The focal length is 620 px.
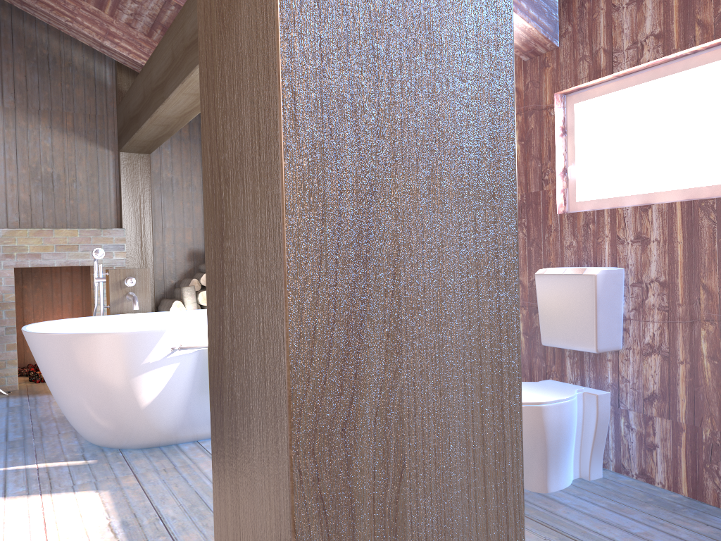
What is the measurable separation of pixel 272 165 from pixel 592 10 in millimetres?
2744

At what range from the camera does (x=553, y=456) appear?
2.53m

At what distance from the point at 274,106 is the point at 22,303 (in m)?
6.64

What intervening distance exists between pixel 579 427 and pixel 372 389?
7.83 ft

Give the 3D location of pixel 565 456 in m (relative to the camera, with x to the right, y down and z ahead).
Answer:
(0.84, 0.77, 2.57)

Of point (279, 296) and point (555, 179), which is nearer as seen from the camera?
point (279, 296)

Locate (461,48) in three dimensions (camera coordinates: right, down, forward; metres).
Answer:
(0.10, -0.21, 0.60)

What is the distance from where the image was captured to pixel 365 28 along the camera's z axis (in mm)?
550

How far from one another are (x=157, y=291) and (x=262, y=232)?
5.50 meters

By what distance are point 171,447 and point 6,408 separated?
1.81 metres

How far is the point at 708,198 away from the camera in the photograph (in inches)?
95.6

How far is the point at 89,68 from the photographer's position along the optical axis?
18.0 ft

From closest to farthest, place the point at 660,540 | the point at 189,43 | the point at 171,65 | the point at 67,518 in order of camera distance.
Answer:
the point at 660,540 → the point at 67,518 → the point at 189,43 → the point at 171,65

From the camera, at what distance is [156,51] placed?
13.2 feet

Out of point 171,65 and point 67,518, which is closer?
point 67,518

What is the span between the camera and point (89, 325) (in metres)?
3.97

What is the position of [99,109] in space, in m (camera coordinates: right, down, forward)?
(-2.30, -1.42, 5.52)

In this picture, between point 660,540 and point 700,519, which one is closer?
point 660,540

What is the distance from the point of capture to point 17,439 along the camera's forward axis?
3570 millimetres

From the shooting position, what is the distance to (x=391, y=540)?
564mm

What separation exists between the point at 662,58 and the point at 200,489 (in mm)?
2625

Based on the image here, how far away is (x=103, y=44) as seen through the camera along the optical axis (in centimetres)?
488

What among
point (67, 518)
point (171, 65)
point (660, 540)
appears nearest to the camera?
point (660, 540)
